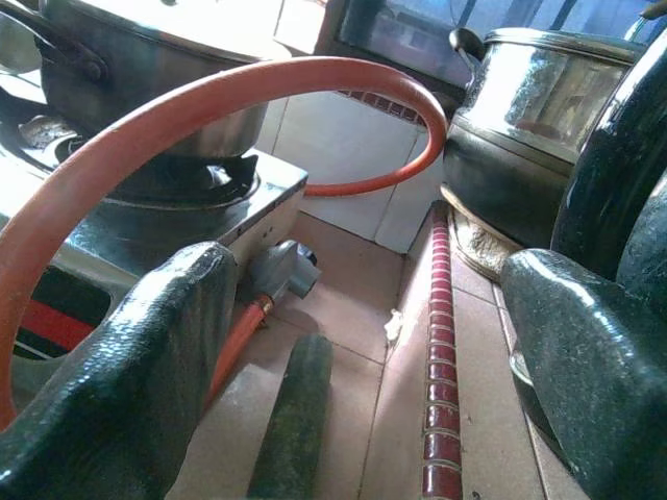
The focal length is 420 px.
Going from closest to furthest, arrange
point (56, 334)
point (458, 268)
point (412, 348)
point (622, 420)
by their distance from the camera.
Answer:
point (622, 420) → point (56, 334) → point (412, 348) → point (458, 268)

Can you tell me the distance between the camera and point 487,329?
12.28 inches

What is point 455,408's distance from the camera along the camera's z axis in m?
0.226

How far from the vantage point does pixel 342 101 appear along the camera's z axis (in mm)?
588

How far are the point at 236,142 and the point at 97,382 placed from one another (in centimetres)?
34.9

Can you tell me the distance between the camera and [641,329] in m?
0.065

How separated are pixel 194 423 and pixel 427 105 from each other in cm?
30.7

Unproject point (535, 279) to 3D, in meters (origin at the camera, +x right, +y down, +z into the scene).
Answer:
(0.042, 0.007, 0.088)

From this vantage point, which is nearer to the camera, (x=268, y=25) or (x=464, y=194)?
(x=464, y=194)

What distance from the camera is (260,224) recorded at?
0.406 metres

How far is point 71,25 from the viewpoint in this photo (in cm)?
28.8

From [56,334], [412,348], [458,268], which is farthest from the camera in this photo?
[458,268]

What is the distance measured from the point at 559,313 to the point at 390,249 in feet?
1.931

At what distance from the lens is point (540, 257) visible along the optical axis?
3.63 inches

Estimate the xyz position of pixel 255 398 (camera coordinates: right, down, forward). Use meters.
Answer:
(-0.061, 0.119, 0.324)

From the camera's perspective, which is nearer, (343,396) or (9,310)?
(9,310)

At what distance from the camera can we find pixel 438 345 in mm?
278

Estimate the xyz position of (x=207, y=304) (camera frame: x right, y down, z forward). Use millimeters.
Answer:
(-25, 12, 83)

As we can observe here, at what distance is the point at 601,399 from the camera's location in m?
0.066

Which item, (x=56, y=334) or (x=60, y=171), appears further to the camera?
(x=56, y=334)

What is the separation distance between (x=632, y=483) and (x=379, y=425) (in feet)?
0.867
